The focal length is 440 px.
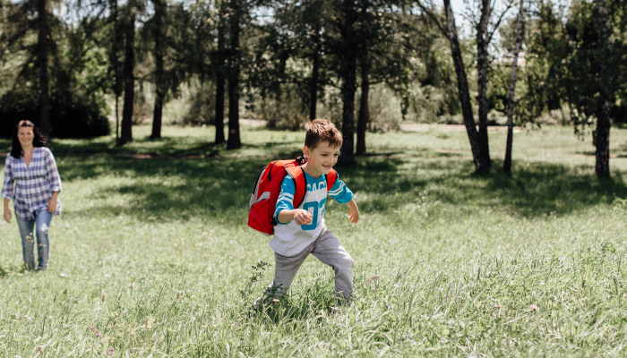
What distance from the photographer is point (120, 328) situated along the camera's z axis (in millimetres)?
3150

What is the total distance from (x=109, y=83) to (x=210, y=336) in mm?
34362

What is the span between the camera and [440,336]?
110 inches

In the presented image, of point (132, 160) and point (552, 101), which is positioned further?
point (132, 160)

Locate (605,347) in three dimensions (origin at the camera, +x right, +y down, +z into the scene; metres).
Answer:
(1.80, 1.04, 2.68)

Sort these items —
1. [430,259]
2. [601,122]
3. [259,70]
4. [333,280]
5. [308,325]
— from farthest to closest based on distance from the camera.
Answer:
[259,70], [601,122], [430,259], [333,280], [308,325]

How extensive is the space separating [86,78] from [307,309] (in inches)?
1433

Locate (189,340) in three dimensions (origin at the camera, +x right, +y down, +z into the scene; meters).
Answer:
(-0.81, 1.05, 2.84)

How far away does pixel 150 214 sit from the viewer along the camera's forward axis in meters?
9.52

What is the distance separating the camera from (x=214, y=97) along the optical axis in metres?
29.8

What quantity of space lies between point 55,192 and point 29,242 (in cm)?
75

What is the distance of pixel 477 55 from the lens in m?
14.7

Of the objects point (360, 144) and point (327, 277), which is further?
point (360, 144)

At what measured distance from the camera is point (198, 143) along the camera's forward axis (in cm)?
2708

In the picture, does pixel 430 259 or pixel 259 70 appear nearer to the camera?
pixel 430 259

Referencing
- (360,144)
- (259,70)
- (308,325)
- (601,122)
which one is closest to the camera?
(308,325)

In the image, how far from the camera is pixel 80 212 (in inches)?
394

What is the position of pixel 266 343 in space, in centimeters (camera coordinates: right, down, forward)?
(-31, 108, 288)

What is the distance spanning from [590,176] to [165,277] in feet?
42.2

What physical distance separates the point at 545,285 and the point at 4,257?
746 centimetres

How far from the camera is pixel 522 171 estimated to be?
47.9ft

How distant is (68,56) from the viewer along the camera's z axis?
79.9ft

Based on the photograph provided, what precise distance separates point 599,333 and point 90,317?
12.6ft
